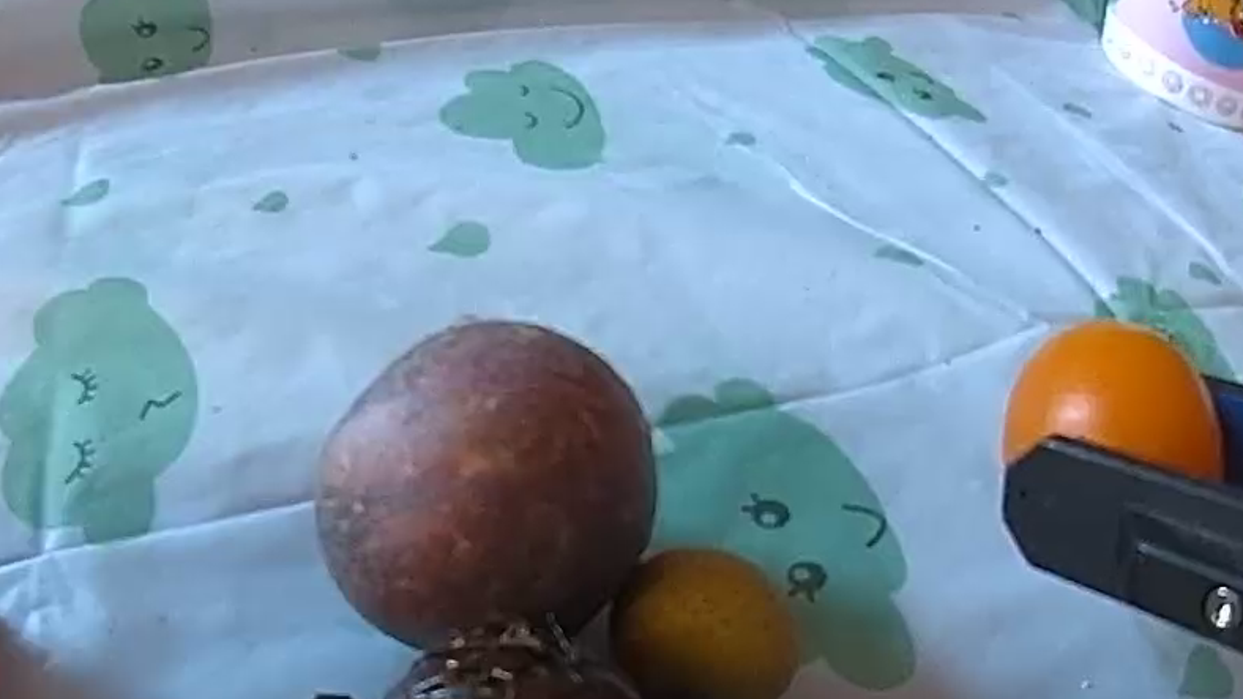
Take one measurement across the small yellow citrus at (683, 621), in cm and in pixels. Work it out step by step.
Physical size ~ 2.7 cm
Edge pixels: (619, 600), (802, 661)
Apparent size = sqrt((802 - 619)**2 + (661 - 600)**2) = 193 px
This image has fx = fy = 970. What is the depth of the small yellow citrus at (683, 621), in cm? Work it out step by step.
Depth = focal length * physical size / apparent size = 970 * 2.7 / 193 = 13.6 cm
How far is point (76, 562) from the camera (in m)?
0.153
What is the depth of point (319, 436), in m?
0.172
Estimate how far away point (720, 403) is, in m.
0.180
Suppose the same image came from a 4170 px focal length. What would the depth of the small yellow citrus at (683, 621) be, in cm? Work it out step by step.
Depth = focal length * physical size / apparent size = 4170 * 2.7 / 193 = 58.3 cm
